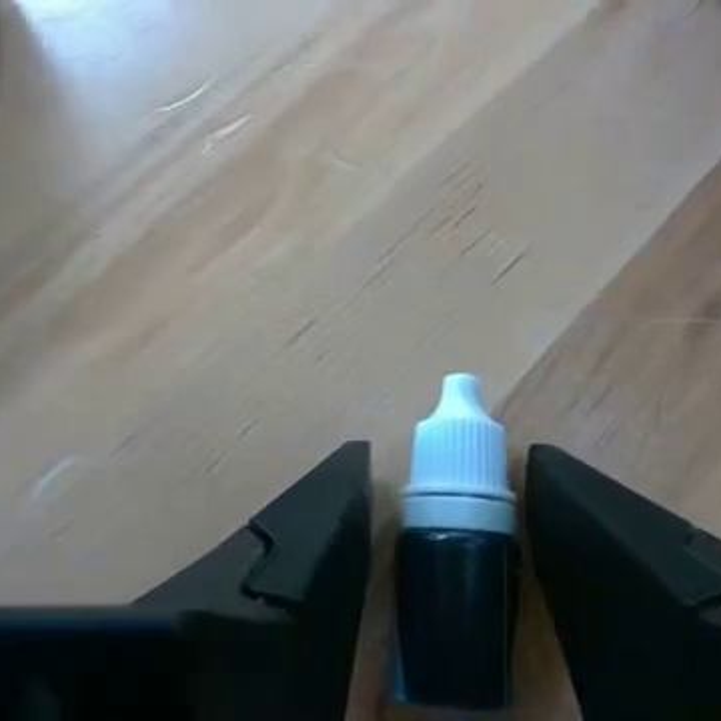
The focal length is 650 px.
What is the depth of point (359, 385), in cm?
11.5
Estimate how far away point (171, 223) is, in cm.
12.2
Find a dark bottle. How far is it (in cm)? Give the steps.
Location: (457, 551)
Edges: (397, 541), (517, 541)
Span in the image = 517 - 397 = 120 px
True span ≈ 1.8 cm
Depth = focal length * true span / span in the image = 650 * 1.8 / 120 = 9.8 cm
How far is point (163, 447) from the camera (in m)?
0.111
